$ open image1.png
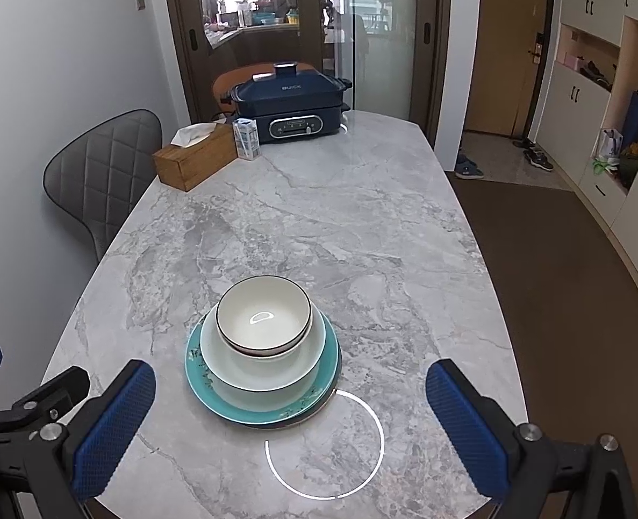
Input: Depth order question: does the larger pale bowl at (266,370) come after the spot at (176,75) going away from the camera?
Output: No
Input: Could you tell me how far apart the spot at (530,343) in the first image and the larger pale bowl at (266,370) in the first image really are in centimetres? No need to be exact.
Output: About 138 centimetres
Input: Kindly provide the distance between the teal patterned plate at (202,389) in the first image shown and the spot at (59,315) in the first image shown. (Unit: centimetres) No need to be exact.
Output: About 95 centimetres
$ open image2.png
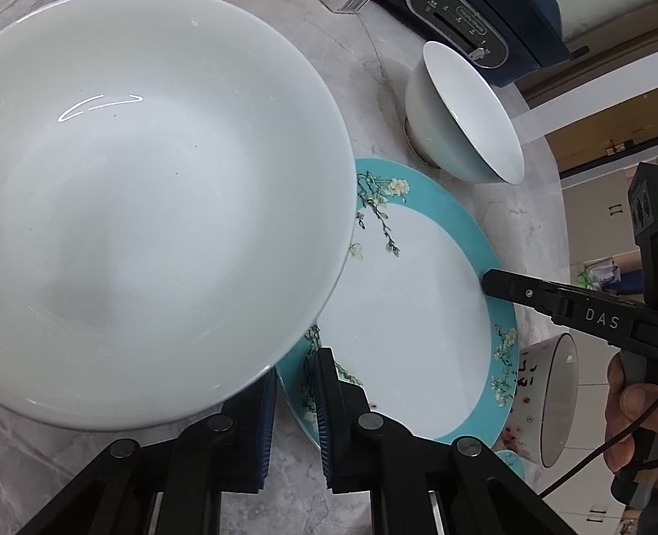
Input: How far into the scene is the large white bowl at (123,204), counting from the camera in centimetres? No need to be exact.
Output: About 12 centimetres
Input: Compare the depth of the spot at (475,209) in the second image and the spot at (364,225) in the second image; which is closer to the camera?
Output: The spot at (364,225) in the second image
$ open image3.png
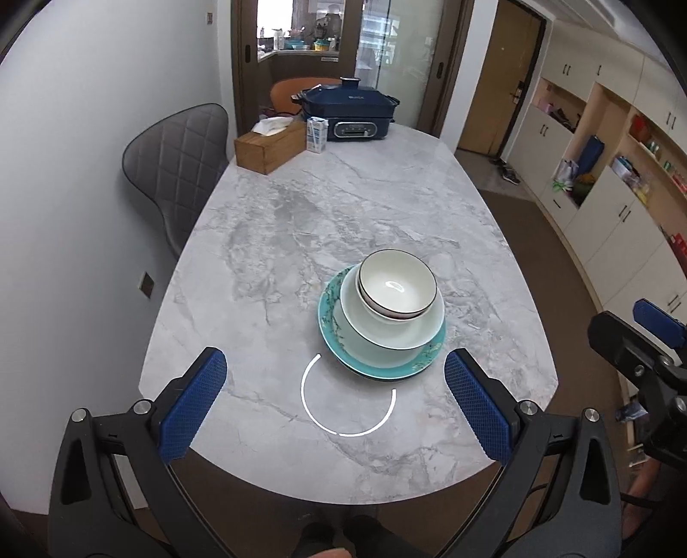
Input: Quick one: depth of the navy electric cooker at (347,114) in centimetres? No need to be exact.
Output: About 77 centimetres
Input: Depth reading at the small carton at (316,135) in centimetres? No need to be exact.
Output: About 76 centimetres
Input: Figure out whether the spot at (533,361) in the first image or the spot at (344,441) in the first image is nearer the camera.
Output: The spot at (344,441) in the first image
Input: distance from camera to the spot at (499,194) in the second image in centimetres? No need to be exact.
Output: About 35 centimetres
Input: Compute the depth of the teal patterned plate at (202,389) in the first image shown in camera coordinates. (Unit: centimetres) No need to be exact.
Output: About 41 centimetres
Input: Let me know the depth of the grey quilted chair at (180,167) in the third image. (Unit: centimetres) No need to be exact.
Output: About 80 centimetres
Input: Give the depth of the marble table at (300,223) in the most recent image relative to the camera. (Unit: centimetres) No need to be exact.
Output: About 60 centimetres
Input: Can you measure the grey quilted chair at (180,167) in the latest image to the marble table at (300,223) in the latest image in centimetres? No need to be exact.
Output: About 60 centimetres
